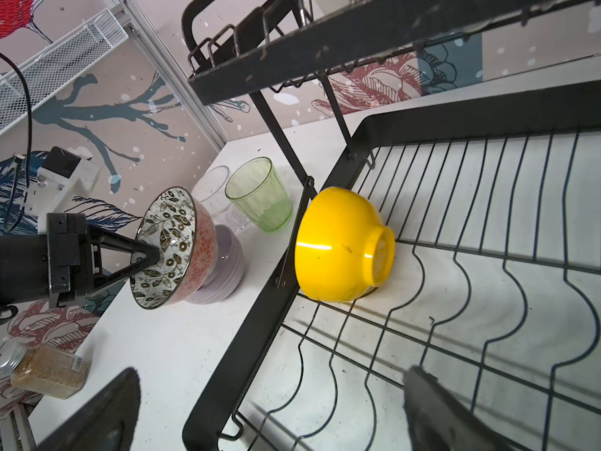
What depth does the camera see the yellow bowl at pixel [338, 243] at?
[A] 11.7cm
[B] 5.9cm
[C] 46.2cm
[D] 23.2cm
[D] 23.2cm
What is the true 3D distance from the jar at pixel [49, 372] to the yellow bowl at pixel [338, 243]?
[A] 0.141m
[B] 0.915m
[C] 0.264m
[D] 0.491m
[D] 0.491m
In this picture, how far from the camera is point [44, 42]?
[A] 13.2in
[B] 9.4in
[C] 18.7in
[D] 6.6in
[C] 18.7in
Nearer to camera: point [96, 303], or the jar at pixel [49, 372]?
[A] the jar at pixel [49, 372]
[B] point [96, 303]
[A] the jar at pixel [49, 372]
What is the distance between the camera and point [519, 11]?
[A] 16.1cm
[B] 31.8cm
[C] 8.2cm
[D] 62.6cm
[C] 8.2cm
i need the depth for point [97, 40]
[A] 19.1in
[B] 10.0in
[A] 19.1in
